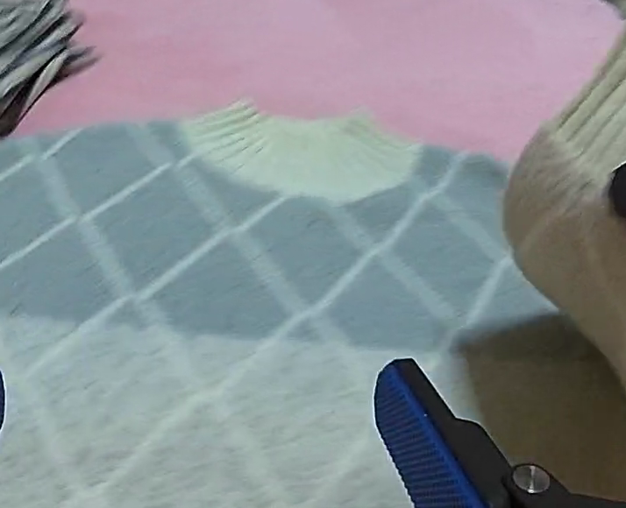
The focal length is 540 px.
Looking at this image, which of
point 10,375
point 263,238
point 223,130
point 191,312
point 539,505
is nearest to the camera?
point 539,505

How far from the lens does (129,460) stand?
0.216 m

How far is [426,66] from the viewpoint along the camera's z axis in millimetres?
498

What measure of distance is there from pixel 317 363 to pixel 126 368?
9.3 cm

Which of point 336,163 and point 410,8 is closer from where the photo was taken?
point 336,163

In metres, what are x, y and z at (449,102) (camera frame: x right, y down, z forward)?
(0.125, -0.130, 0.458)

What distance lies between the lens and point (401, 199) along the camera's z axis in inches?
13.99

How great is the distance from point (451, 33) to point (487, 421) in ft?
1.476

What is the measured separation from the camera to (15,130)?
0.363m

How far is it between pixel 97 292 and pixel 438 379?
0.183m

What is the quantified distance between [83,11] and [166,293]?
0.401 metres

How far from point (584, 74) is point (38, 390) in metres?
0.615

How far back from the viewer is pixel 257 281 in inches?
11.46

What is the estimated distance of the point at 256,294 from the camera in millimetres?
286

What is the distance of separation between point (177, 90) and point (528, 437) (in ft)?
1.172

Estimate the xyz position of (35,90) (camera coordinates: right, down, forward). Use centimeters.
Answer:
(-22.1, -13.4, 38.3)

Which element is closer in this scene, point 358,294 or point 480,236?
point 358,294

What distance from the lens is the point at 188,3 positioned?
535 millimetres

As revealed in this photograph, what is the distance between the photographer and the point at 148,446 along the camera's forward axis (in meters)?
0.222

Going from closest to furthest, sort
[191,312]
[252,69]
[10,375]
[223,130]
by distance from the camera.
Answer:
[10,375] → [191,312] → [223,130] → [252,69]

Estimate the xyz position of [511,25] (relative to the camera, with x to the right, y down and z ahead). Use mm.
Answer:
(264, -275, 610)

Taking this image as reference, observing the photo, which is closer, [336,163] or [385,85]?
[336,163]

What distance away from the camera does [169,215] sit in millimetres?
309
